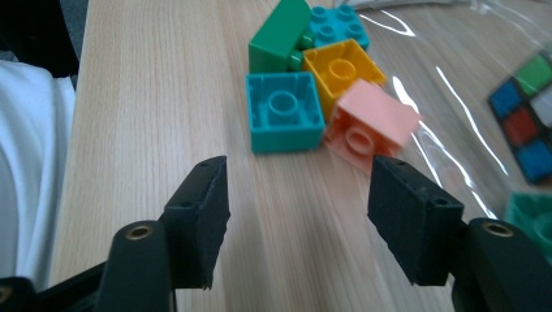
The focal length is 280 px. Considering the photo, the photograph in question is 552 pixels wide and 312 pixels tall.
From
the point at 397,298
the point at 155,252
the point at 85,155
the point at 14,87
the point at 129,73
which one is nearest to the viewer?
the point at 155,252

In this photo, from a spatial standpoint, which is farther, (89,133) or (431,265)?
(89,133)

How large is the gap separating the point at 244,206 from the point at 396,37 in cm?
14.5

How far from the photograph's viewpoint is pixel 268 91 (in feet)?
0.43

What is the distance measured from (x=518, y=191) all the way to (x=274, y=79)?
0.417 feet

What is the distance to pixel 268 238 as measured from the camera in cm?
12.0

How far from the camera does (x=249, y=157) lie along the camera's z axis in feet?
0.45

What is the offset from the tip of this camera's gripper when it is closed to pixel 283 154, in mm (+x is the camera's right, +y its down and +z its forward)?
(-5, -7, 27)

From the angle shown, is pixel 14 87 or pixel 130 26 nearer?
pixel 130 26

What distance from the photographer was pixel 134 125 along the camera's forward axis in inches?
5.68

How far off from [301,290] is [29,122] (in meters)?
0.21

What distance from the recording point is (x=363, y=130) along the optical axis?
0.376ft

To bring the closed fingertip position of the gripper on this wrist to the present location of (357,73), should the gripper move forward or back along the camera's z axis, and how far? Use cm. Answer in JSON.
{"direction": "forward", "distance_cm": 3.1}

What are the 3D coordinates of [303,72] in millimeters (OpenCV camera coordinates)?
(14, -41, 139)

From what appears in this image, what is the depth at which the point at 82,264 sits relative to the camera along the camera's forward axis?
0.11 meters

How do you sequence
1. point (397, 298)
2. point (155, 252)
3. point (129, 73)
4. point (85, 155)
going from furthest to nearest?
point (129, 73)
point (85, 155)
point (397, 298)
point (155, 252)

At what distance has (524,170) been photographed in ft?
0.45

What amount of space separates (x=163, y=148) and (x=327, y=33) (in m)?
0.10

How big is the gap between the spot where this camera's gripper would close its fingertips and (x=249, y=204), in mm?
29

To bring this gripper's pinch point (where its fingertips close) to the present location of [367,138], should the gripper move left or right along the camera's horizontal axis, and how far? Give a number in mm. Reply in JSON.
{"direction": "right", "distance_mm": 29}

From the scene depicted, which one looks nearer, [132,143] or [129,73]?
[132,143]

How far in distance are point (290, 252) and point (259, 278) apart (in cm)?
1.6

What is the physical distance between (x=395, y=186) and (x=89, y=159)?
135 mm

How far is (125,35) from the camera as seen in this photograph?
17.4 cm

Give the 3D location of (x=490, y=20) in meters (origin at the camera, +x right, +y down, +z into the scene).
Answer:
(0.146, -0.093, 0.191)

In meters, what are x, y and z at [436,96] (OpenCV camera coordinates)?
(0.091, -0.033, 0.159)

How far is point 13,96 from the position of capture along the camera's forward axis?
8.18 inches
